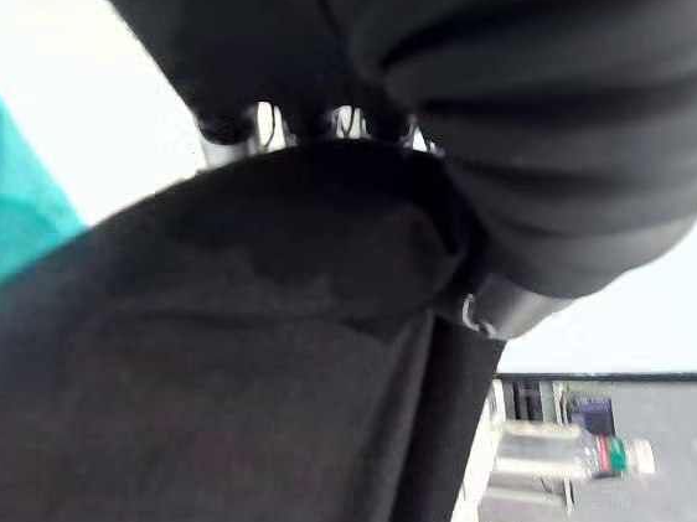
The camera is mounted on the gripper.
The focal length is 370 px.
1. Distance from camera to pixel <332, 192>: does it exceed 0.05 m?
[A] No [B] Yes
B
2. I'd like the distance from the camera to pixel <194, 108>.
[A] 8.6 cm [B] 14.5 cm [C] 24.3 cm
A
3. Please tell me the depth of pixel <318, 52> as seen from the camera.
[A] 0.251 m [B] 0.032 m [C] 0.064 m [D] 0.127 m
C
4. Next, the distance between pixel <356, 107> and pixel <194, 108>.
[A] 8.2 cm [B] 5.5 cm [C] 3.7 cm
C
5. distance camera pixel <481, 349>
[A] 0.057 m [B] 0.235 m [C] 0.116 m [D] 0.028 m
C
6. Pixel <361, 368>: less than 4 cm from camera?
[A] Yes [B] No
B
